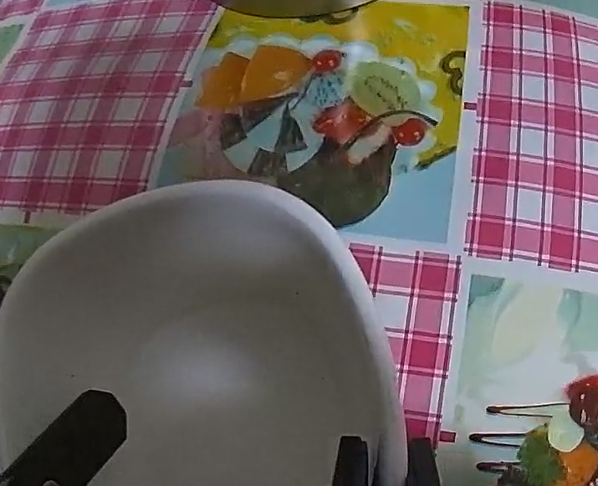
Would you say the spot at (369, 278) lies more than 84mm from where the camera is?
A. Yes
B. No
A
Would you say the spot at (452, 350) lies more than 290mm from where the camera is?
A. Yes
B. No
B
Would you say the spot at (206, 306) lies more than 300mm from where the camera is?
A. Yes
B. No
B
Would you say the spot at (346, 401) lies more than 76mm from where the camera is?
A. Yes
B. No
A
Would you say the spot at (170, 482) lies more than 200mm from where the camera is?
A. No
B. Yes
A
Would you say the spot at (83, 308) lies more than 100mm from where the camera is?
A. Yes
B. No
A
